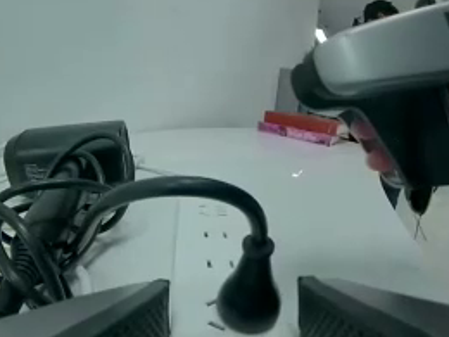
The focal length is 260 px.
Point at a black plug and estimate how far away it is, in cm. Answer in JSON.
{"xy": [247, 296], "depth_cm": 8.9}
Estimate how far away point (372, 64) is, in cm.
8.9
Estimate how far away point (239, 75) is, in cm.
102.5
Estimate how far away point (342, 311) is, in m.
0.068
